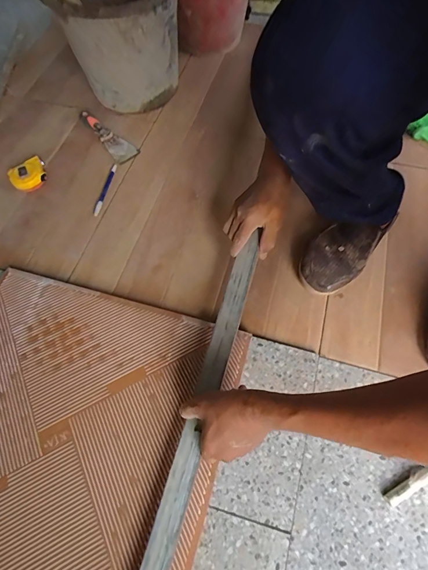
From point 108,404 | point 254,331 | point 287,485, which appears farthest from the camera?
point 254,331

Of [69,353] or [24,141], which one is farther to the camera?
[24,141]

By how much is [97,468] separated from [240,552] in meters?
0.23

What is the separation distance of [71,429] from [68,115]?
2.569ft

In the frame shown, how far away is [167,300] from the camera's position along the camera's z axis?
61.5cm

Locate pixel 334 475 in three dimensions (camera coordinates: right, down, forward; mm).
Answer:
(181, 286, 488)

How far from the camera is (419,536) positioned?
0.45 metres

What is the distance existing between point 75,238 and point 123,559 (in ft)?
1.82

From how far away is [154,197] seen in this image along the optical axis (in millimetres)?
726

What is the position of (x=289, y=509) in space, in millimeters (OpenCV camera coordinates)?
(107, 319, 462)

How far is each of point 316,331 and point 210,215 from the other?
1.060ft

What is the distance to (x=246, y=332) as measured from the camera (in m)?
0.57

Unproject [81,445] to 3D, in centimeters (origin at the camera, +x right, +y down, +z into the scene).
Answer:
(-20.4, 24.7, 50.1)

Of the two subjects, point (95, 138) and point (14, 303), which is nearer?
point (14, 303)

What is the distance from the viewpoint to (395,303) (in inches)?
23.86

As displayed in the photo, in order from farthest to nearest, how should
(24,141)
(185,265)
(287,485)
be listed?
(24,141)
(185,265)
(287,485)

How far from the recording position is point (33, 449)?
0.50m

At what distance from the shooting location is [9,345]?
1.864 ft

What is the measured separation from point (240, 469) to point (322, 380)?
0.636ft

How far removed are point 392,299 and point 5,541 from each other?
72.4 centimetres

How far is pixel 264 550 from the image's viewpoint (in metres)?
0.44

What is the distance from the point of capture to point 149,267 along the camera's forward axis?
0.65m
